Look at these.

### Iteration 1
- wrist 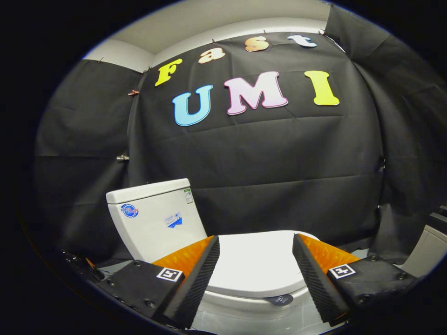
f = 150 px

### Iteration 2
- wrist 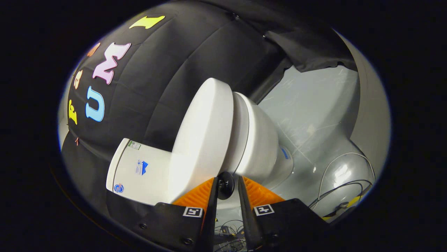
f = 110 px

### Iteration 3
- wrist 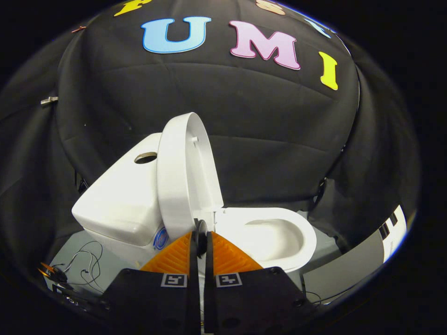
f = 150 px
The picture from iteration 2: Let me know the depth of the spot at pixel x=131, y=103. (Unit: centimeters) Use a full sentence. From where the picture was taken, the spot at pixel x=131, y=103 is about 59.6 centimeters away.
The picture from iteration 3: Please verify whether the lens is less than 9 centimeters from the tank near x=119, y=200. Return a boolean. false
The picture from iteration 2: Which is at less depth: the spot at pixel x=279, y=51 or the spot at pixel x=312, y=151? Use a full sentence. Between the spot at pixel x=279, y=51 and the spot at pixel x=312, y=151, the one more in the foreground is the spot at pixel x=312, y=151.
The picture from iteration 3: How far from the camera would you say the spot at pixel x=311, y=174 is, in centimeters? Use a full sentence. The estimated depth of the spot at pixel x=311, y=174 from the camera is 100.4 centimeters.
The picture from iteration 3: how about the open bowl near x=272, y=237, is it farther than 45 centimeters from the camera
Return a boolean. true
